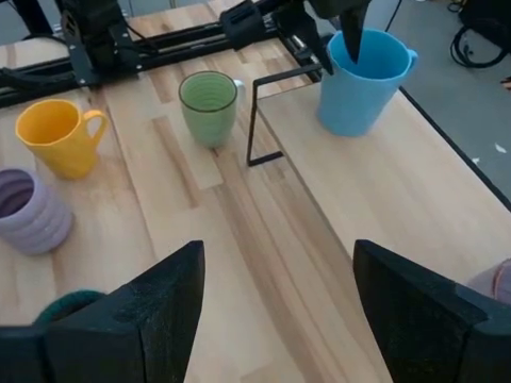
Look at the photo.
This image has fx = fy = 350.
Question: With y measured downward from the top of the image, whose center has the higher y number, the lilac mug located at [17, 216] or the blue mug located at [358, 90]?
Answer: the lilac mug

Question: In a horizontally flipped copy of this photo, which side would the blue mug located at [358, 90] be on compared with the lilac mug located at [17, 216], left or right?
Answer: left

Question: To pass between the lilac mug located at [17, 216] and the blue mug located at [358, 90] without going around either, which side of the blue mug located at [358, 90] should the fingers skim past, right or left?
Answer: left

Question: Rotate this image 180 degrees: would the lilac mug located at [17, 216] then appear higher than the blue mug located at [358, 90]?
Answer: yes

